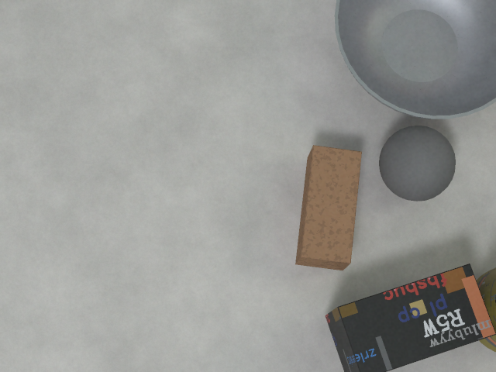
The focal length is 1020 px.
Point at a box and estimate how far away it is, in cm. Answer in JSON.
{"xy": [328, 208], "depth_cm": 87.0}
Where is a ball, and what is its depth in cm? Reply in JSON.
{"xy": [417, 163], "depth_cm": 86.4}
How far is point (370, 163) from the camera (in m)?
0.930
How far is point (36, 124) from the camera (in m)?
0.920
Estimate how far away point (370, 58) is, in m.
0.943
